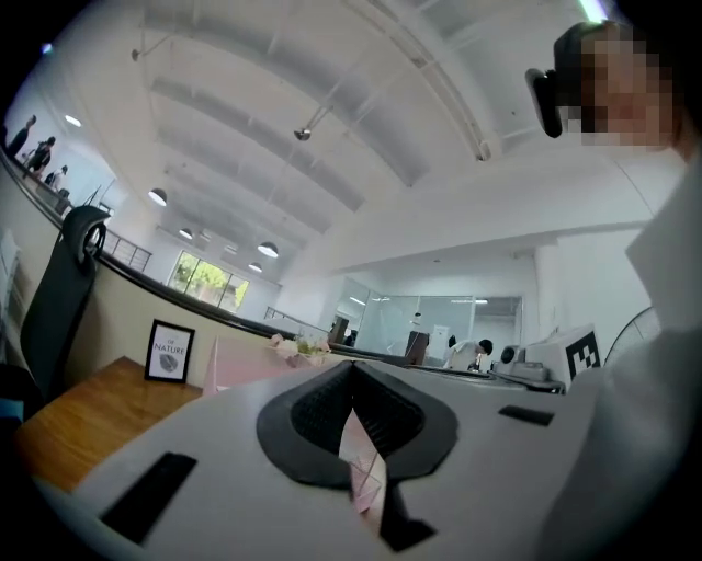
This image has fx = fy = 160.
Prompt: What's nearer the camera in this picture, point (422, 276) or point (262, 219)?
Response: point (422, 276)

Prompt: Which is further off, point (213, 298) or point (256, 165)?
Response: point (213, 298)

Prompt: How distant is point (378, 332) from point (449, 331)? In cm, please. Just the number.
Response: 181

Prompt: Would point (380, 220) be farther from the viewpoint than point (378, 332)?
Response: No.

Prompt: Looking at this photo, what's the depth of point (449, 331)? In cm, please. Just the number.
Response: 294

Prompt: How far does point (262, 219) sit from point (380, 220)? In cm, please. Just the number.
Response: 359

